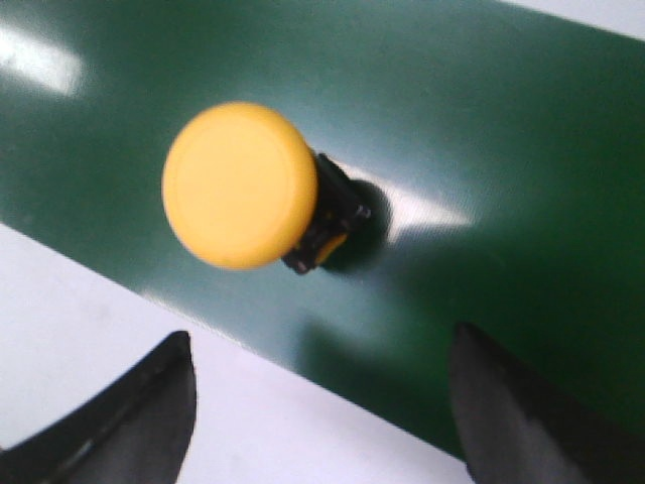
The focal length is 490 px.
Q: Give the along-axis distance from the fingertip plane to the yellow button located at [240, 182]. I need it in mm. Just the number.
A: 11
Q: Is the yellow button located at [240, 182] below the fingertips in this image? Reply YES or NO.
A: NO
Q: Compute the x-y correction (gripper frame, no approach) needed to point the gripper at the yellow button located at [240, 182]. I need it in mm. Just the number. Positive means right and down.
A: [-21, -42]
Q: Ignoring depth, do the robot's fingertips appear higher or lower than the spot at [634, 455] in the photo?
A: higher
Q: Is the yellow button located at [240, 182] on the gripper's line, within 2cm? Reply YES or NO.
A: NO
